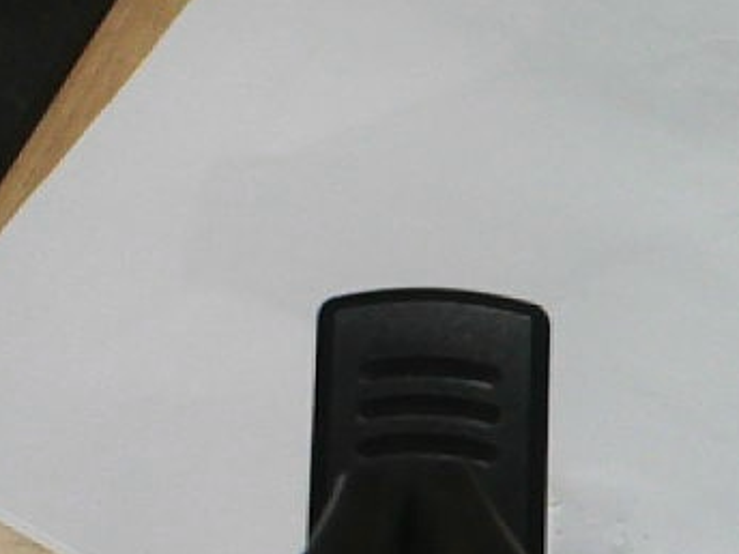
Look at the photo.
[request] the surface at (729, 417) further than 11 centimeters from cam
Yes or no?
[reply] Yes.
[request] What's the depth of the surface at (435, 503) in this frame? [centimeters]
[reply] Around 10.4 centimeters.
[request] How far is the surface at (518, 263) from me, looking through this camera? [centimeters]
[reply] Around 25.4 centimeters.
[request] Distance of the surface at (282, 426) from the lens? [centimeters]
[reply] 23.8 centimeters or so.
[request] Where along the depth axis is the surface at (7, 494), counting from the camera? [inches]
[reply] Approximately 9.4 inches.
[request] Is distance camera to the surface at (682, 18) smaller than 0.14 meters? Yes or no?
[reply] No.
